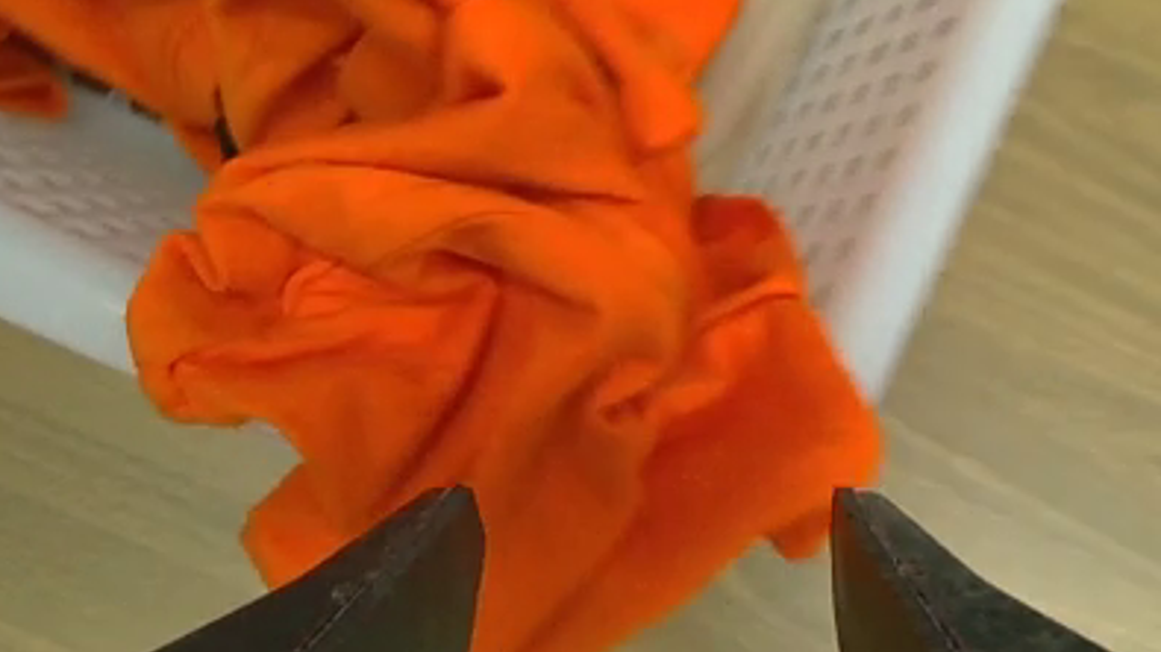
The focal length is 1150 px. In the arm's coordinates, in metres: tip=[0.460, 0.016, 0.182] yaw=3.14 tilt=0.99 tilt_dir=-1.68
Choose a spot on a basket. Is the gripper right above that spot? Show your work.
Basket: at (33, 221)
Where the gripper would land: (585, 500)
Gap right in the image ~ -0.104 m
Gap up in the image ~ 0.052 m
Image right, in the arm's axes = (cos(yaw), sin(yaw)) = (cos(3.14), sin(3.14)) = (-1.000, 0.002)
Image up, in the arm's axes = (-sin(yaw), cos(yaw)) = (-0.002, -1.000)
Move = gap right * image right + gap up * image up = -0.104 * (-1.000, 0.002) + 0.052 * (-0.002, -1.000) = (0.104, -0.052) m
Target = tip + move = (0.460, 0.016) + (0.104, -0.052) = (0.564, -0.036) m
Length of the move = sqrt(0.104**2 + (-0.052)**2) = 0.116 m
Lined up (within 0.02 m)? 0.116 >= 0.02, so no
